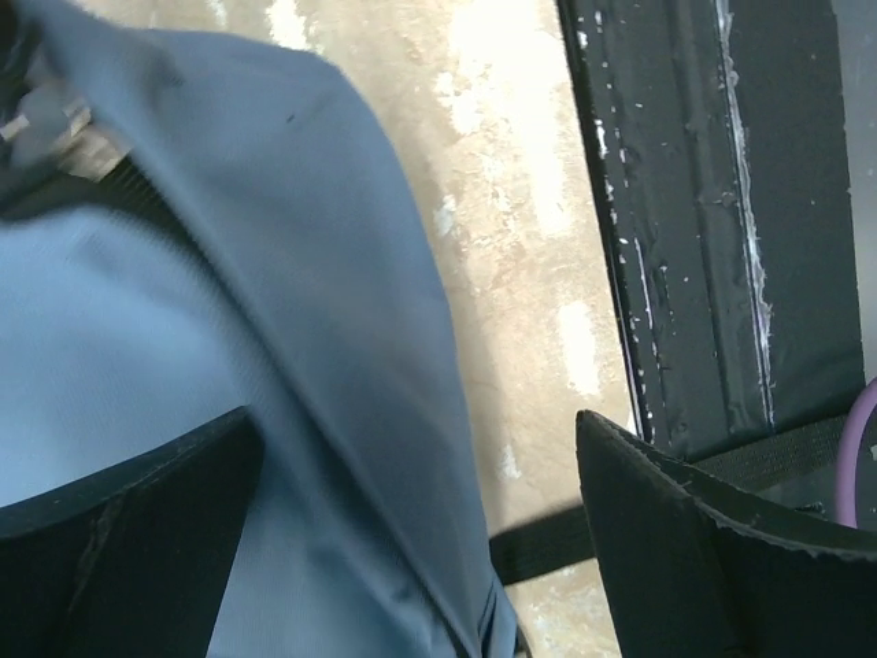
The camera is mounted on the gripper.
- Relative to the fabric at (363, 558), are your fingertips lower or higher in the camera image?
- higher
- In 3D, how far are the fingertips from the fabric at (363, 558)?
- around 4.4 centimeters
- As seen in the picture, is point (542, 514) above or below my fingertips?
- below
